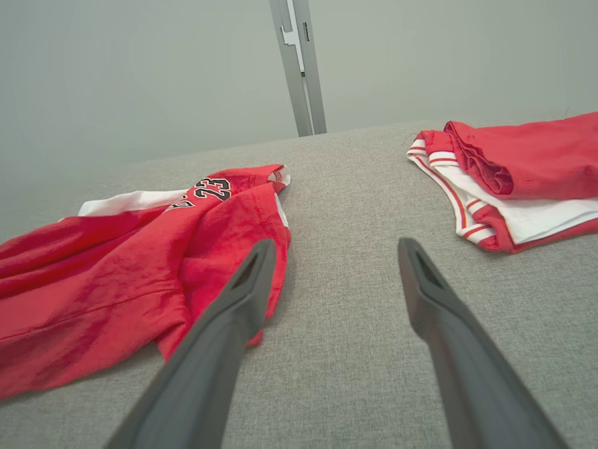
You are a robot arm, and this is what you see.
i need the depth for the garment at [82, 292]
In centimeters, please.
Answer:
~21.4 centimetres.
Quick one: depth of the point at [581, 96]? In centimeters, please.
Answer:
~66.3 centimetres.
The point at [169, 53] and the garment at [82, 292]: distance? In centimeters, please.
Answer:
~67.1 centimetres.
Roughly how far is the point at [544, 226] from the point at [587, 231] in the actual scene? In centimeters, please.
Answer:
~3.8 centimetres.
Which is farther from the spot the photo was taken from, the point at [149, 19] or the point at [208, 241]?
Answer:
The point at [149, 19].
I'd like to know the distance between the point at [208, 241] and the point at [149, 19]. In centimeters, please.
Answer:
~66.3 centimetres.
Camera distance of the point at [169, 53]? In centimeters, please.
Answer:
~70.8 centimetres.
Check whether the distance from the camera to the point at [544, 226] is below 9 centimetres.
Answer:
No.
